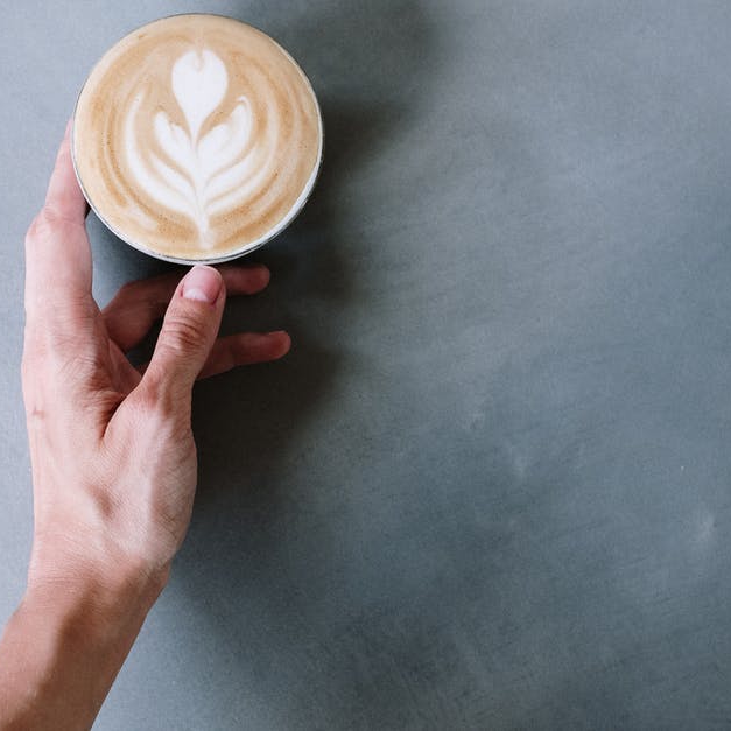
the coffee cup width	8 cm
estimated depth of the coffee cup	40 cm
